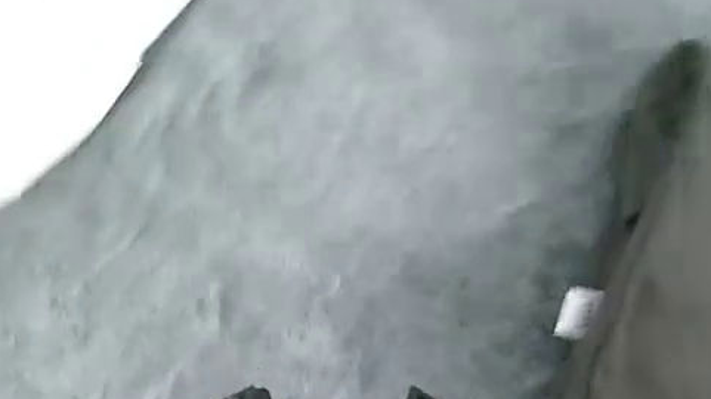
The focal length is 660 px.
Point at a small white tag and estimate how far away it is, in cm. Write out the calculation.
Pixel: (578, 312)
Edge pixels: (563, 338), (588, 288)
Size in pixels = sqrt((588 - 563)^2 + (338 - 288)^2) = 56 px
Real size ≈ 1.7 cm
Depth = focal length * real size / size in pixels = 660 * 1.7 / 56 = 20.0 cm
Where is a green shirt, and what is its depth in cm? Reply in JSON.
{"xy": [704, 389], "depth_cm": 19.5}
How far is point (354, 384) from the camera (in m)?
0.204
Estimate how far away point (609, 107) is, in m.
0.209
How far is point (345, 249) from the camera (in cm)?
20.2
